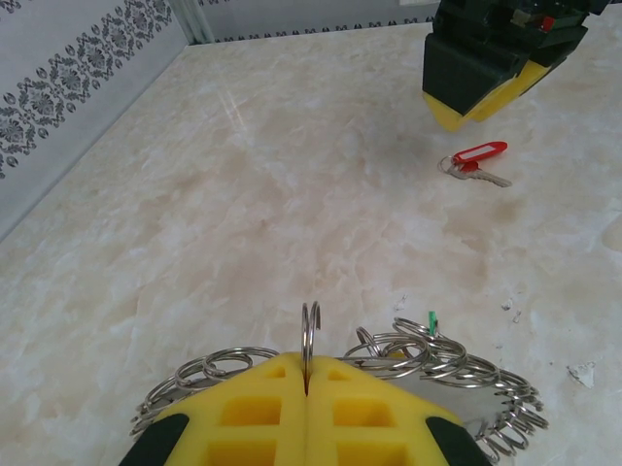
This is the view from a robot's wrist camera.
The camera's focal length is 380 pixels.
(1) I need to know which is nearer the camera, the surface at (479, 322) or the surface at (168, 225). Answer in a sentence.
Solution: It looks like the surface at (479, 322) is nearer.
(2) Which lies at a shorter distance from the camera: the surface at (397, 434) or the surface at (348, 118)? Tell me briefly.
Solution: Should be the surface at (397, 434).
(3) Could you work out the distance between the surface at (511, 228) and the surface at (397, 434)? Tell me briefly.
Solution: About 28.1cm, straight-line.
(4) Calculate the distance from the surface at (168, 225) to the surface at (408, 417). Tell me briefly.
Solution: Approximately 38.1cm.
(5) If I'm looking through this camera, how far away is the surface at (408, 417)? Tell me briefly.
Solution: 6.4cm, roughly.
